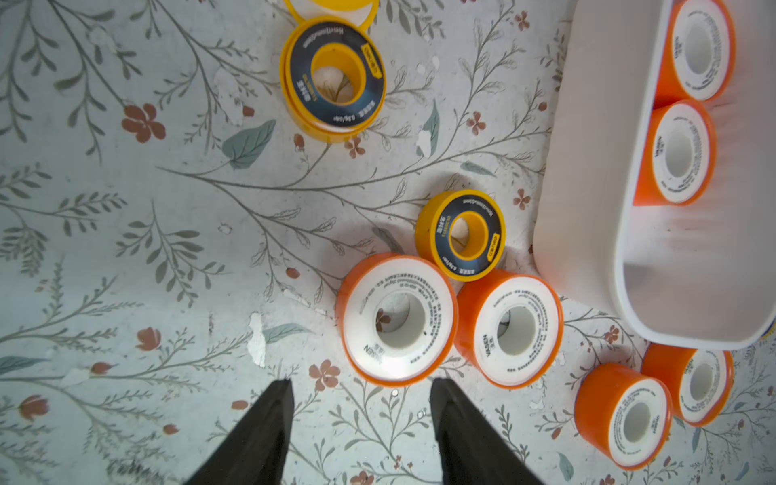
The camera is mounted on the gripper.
[request] Is it false or true that the black-faced yellow spool seen at <467, 261> lies on the side of the orange spool seen at <623, 401> opposite the right?
[reply] true
[request] For a loop over y counting down from height-1 in top-left-origin pixel coordinates, which is reached first, the orange spool seen at <623, 401> or the black-faced yellow spool seen at <467, 261>?
[reply] the orange spool
[request] To keep a tool well away from the orange spool seen at <623, 401>, on which side of the black-faced yellow spool seen at <467, 261> should it wait, right or left in the image?
[reply] left
